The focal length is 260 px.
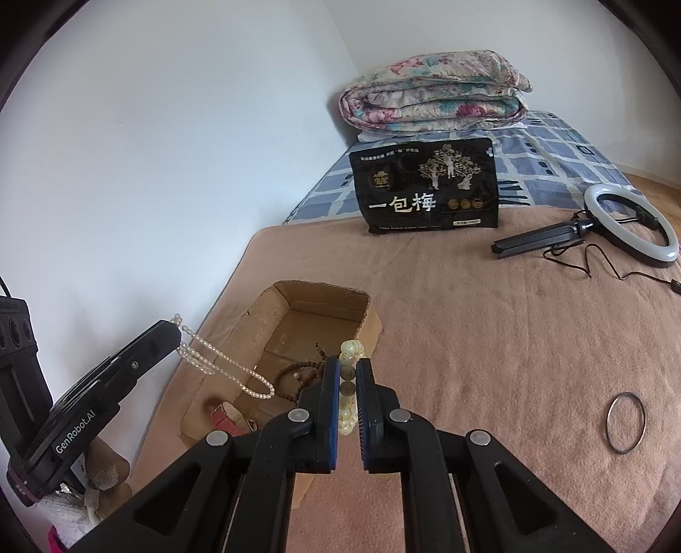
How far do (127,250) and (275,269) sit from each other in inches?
11.80

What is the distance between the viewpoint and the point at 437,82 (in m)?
0.66

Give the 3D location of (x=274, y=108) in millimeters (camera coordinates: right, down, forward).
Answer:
(-201, -558, 614)

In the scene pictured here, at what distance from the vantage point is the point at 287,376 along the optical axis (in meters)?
0.33

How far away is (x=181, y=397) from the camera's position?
0.37 metres

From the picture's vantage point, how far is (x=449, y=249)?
0.38 metres

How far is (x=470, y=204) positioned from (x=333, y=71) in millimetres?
1023

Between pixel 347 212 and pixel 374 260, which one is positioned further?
pixel 347 212

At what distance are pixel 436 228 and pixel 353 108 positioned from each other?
29.25 inches

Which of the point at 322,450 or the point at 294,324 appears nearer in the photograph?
the point at 322,450

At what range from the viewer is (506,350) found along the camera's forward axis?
0.25 m

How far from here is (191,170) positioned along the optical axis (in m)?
0.44

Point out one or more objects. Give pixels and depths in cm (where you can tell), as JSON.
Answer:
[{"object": "brown bead string", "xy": [298, 374]}, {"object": "ring light", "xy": [630, 223]}, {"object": "black snack bag", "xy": [427, 189], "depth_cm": 38.3}, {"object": "pearl necklace", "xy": [225, 361]}, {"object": "open cardboard box", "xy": [298, 314], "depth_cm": 39.6}, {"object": "pale bead bracelet", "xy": [351, 353]}]

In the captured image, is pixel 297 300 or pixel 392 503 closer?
pixel 392 503

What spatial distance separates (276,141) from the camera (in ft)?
2.12

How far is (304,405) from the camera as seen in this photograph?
3.40 inches

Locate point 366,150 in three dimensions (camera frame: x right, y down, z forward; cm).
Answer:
(3.9, -23.5, 37.8)

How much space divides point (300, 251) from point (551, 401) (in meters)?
0.49
